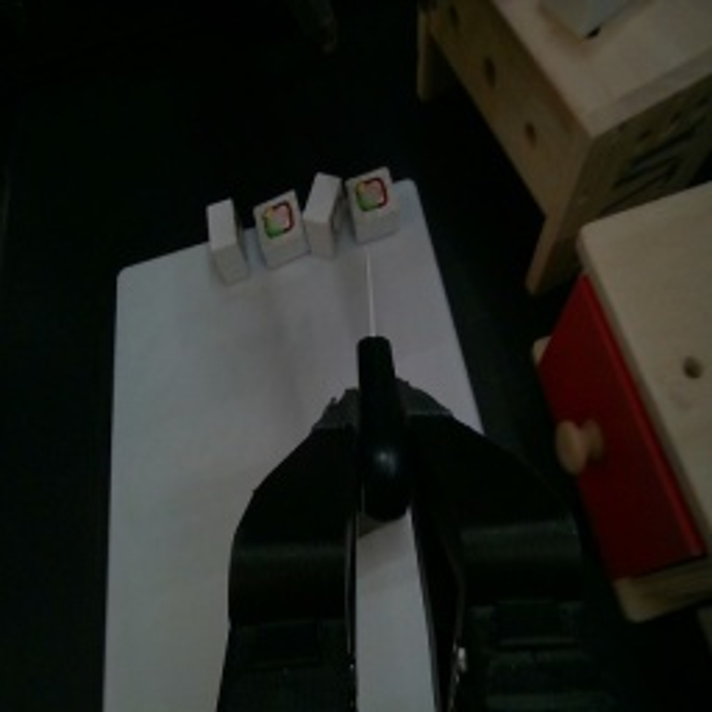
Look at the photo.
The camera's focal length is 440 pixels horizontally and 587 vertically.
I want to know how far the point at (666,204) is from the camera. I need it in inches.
8.7 in

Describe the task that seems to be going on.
The gripper seems to be using a knife to cut or separate pretend sushi pieces.

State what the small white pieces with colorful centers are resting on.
They are resting on the far end of a white board.

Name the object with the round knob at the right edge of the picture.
It is a red drawer or door set in a light wooden piece of furniture.

